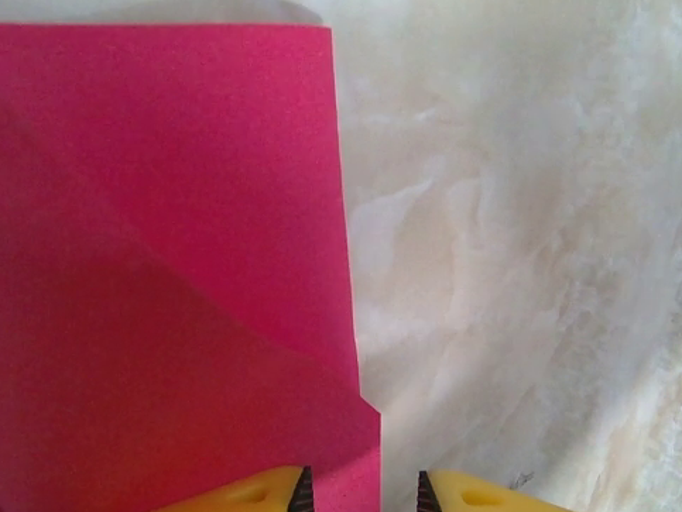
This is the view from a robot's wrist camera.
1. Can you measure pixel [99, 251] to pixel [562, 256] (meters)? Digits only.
0.12
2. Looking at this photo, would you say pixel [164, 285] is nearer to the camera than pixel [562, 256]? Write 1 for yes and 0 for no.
1
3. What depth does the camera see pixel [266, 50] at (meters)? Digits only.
0.08
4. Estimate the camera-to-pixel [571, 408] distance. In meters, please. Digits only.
0.18
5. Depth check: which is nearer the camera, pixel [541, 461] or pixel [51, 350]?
pixel [51, 350]
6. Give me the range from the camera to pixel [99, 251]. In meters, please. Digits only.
0.06
